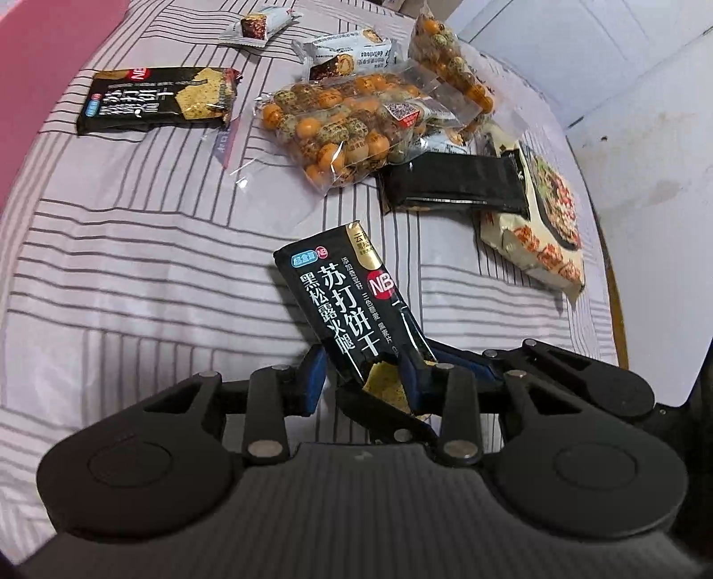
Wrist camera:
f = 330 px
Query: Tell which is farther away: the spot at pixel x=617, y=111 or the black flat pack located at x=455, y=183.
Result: The spot at pixel x=617, y=111.
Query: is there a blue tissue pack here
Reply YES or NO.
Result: NO.
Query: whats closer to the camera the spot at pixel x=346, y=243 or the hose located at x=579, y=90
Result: Hose not found.
